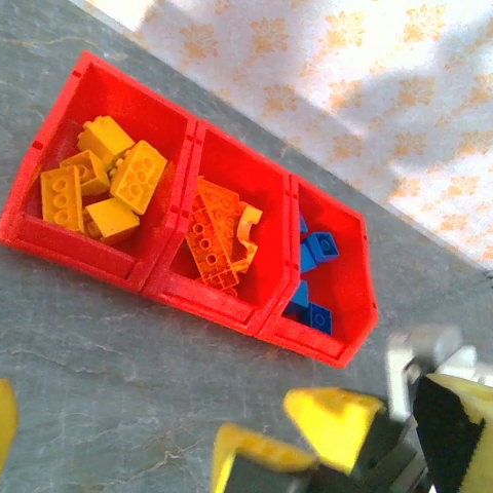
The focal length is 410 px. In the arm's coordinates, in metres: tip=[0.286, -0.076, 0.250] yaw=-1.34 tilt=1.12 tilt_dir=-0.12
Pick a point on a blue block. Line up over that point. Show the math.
Blue block: pixel (317, 317)
Spot straight below the gripper: (8, 459)
Offset right in the picture ≈ 0.283 m
Offset up in the picture ≈ 0.150 m
Picture right, in the arm's axes = (cos(yaw), sin(yaw)) = (cos(-1.34), sin(-1.34)) = (0.229, -0.973)
Picture up, in the arm's axes = (-sin(yaw), cos(yaw)) = (0.973, 0.229)
Move = offset right * picture right + offset up * picture up = 0.283 * (0.229, -0.973) + 0.150 * (0.973, 0.229) = (0.211, -0.241) m
New position = tip + move = (0.286, -0.076) + (0.211, -0.241) = (0.497, -0.317) m
Length of the move = sqrt(0.211^2 + (-0.241)^2) = 0.320 m
Lined up to begin with (within 0.02 m)? 0.320 >= 0.02, so no
